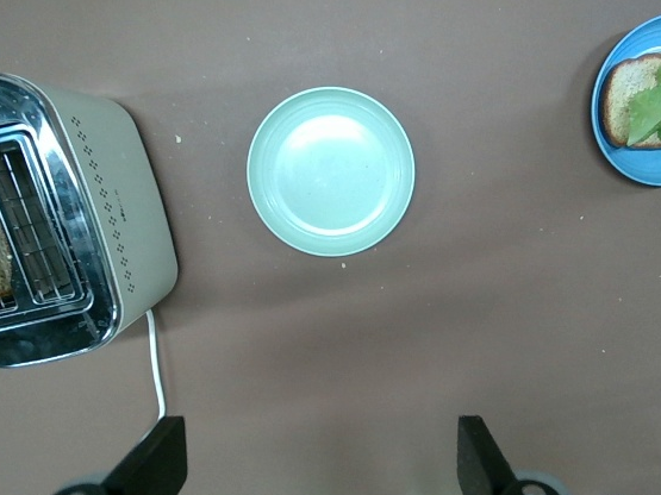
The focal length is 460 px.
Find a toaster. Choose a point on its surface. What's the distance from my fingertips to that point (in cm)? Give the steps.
Where the fingertips would meet: at (323, 425), depth ~ 16.4 cm
Toaster: at (58, 168), depth ~ 38.3 cm
Forward = object depth - fingertip depth = 38.3 - 16.4 = 21.9 cm
Right of the fingertips ~ -23.6 cm
Down from the fingertips ~ -13.2 cm
Distance = sqrt(forward**2 + right**2 + down**2) = sqrt(21.9**2 + (-23.6)**2 + (-13.2)**2) = 34.8 cm
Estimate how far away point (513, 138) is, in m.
0.572
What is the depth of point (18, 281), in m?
0.403
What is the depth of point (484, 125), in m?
0.567
